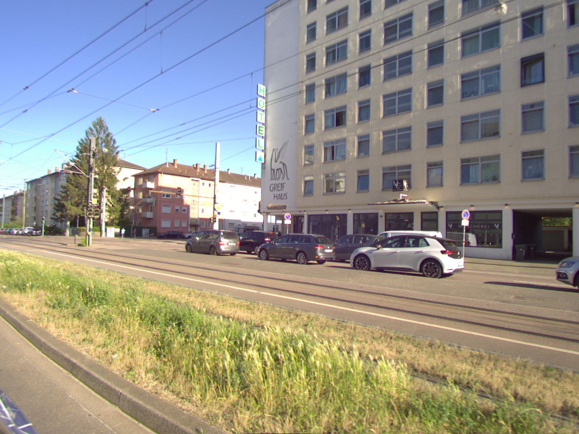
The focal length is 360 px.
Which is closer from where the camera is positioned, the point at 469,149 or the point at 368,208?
the point at 469,149

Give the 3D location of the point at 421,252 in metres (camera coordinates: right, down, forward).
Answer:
(4.77, 1.28, 13.22)

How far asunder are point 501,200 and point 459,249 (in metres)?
12.6

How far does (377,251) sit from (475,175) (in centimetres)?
1385

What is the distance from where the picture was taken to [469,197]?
24.2m

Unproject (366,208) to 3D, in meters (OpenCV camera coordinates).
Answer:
(6.26, -0.64, 29.51)

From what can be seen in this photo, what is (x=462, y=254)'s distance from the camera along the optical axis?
13149 millimetres

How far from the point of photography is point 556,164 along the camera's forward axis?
2089cm

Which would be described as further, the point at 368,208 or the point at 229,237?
the point at 368,208

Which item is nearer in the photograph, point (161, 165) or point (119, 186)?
point (161, 165)

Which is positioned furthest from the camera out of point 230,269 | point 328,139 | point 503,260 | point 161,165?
point 161,165

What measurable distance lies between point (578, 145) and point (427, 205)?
886cm

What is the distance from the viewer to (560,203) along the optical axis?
69.4 feet

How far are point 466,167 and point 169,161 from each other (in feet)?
200

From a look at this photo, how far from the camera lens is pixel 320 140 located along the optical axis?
32.4 meters

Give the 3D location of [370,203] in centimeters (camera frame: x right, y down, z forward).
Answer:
(650, -108, 2910)

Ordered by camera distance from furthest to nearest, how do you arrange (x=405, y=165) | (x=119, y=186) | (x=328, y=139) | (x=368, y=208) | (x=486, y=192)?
(x=119, y=186) > (x=328, y=139) > (x=368, y=208) > (x=405, y=165) > (x=486, y=192)

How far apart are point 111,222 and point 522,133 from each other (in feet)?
200

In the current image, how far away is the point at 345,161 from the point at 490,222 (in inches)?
463

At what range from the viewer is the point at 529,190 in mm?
21704

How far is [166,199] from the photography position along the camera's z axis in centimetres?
6832

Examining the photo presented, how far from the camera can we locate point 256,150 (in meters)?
36.6

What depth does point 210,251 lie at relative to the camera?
20416 mm
